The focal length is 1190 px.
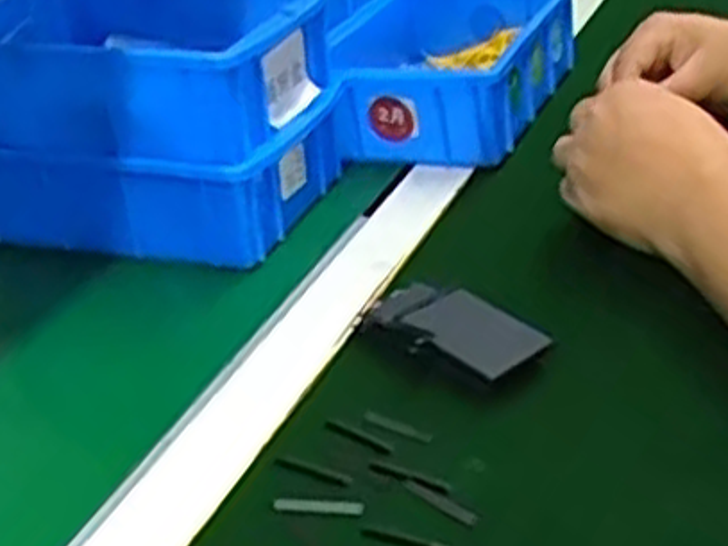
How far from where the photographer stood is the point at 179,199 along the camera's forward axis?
0.631 meters

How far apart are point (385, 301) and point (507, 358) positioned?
0.088 m

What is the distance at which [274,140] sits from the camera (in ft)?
2.127

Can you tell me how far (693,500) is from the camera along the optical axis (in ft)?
1.419

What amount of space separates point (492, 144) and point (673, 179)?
0.197 meters

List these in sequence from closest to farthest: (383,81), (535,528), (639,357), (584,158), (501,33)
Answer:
(535,528), (639,357), (584,158), (383,81), (501,33)

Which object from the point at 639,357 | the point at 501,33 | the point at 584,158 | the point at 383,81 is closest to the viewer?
the point at 639,357

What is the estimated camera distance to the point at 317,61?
2.263 feet

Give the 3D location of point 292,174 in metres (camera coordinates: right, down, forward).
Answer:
(-0.041, -0.057, 0.686)

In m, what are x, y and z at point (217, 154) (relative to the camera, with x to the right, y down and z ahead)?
(-0.075, -0.061, 0.616)

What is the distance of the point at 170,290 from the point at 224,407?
79mm

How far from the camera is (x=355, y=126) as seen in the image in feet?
2.473

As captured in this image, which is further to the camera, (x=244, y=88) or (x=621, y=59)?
(x=621, y=59)

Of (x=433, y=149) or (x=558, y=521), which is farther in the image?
(x=433, y=149)

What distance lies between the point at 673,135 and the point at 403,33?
45.2 cm

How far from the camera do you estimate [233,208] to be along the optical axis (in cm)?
62.4

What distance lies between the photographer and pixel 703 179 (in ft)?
1.750

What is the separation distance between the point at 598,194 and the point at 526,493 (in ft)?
0.602

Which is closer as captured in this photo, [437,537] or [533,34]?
[437,537]

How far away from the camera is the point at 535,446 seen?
0.472m

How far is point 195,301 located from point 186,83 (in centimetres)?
15.9

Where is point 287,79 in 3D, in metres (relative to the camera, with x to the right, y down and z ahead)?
(-0.043, -0.107, 0.655)

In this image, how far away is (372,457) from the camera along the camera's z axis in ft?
1.590
